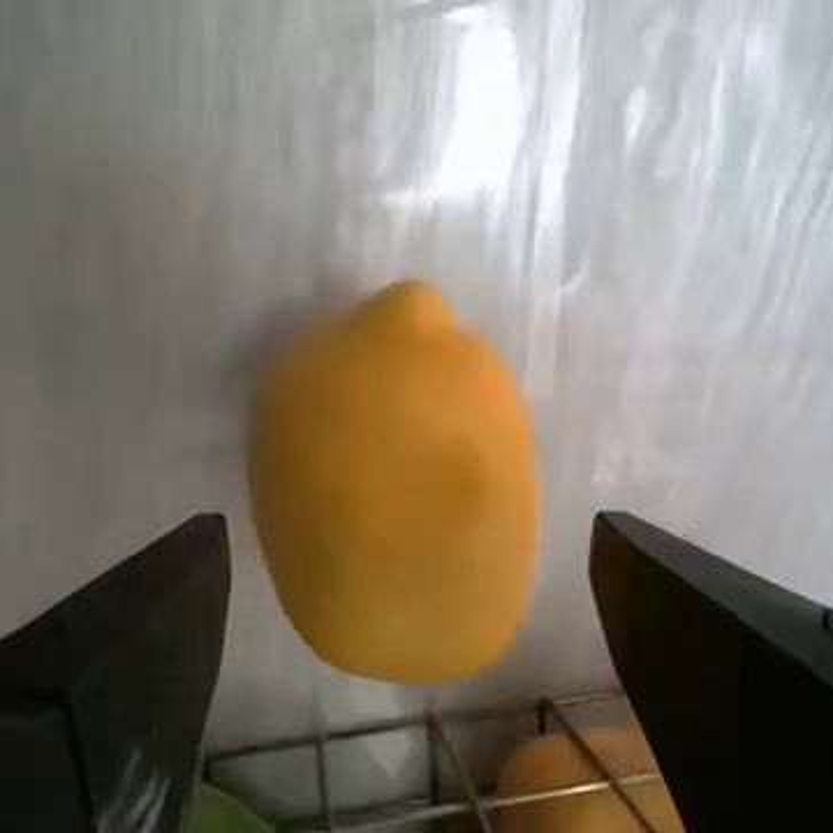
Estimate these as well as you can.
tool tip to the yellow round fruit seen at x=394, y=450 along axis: 0.9in.
